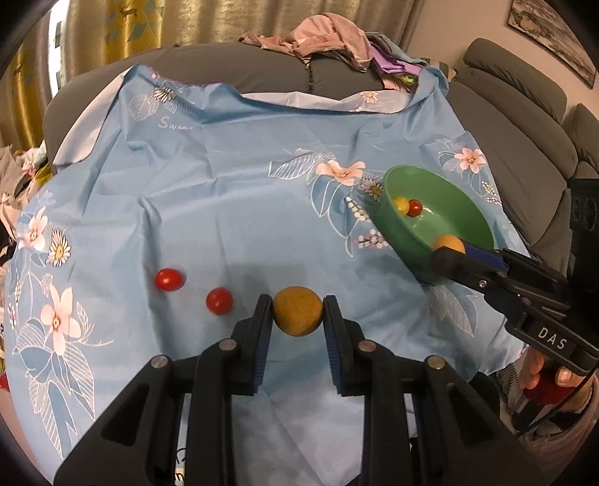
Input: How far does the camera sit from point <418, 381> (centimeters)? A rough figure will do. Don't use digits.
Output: Six centimetres
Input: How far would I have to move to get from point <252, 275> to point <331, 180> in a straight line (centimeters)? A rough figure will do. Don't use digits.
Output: Eighteen centimetres
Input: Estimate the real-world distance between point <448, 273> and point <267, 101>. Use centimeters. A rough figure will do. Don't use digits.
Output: Fifty-six centimetres
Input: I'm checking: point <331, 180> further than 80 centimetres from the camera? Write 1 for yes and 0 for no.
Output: 0
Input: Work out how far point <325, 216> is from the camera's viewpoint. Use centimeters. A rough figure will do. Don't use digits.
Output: Thirty-three centimetres
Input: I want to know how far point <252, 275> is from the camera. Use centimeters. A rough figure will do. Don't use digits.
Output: Twenty-five centimetres
